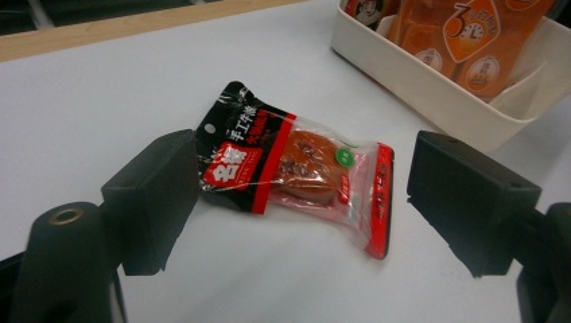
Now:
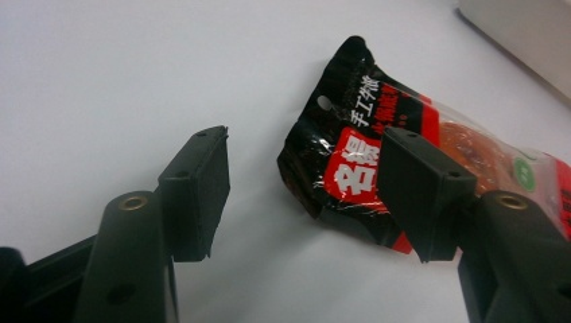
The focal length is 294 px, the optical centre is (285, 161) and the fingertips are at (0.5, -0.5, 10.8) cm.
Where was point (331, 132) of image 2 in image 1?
[214, 146]
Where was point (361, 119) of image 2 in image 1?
[239, 135]
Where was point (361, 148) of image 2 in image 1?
[234, 154]
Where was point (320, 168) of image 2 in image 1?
[203, 169]
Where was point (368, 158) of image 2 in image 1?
[238, 159]
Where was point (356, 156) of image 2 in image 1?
[230, 159]
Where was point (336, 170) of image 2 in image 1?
[214, 168]
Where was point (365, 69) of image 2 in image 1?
[246, 101]
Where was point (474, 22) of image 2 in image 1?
[343, 55]
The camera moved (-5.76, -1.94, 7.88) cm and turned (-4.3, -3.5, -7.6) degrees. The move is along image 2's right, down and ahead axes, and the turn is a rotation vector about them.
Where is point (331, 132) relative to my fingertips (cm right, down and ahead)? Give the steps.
Match in image 1: (214, 146)
Lens distortion: small
Without the rotation = (214, 146) rotated by (4.3, 3.5, 7.6) degrees = (236, 116)
Shift in x = 236 - 331 = -95 px
Pixels from centre = 236 - 285 = -49 px
Depth = (focal length * move right - pixels from centre * move ahead) / shift = (294 * (-5.76) - (-49) * 7.88) / (-95) = (-1693.44 - (-386.12)) / (-95) = -1307.32 / (-95) = 13.8 cm
Right of the camera = (x - centre x) * depth / focal length = (331 - 285) * 13.8 / 294 = 2.2 cm
Down from the camera = (y - centre y) * depth / focal length = (132 - 161) * 13.8 / 294 = -1.4 cm
Offset = (right, down, depth) - fingertips = (2.2, -1.4, 13.8) - (0.5, -0.5, 10.8) = (1.7, -0.9, 3.0) cm
Would closing now pinch that exact spot? no
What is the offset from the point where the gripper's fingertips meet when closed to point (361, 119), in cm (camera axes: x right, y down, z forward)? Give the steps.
Match in image 1: (239, 135)
Lens distortion: small
Without the rotation = (239, 135) rotated by (4.3, 3.5, 7.6) degrees = (262, 108)
Shift in x = 262 - 361 = -99 px
Pixels from centre = 262 - 285 = -23 px
Depth = (focal length * move right - pixels from centre * move ahead) / shift = (294 * (-5.76) - (-23) * 7.88) / (-99) = (-1693.44 - (-181.24)) / (-99) = -1512.2 / (-99) = 15.3 cm
Right of the camera = (x - centre x) * depth / focal length = (361 - 285) * 15.3 / 294 = 4.0 cm
Down from the camera = (y - centre y) * depth / focal length = (119 - 161) * 15.3 / 294 = -2.2 cm
Offset = (right, down, depth) - fingertips = (4.0, -2.2, 15.3) - (0.5, -0.5, 10.8) = (3.5, -1.7, 4.5) cm
Would closing now pinch that exact spot? no
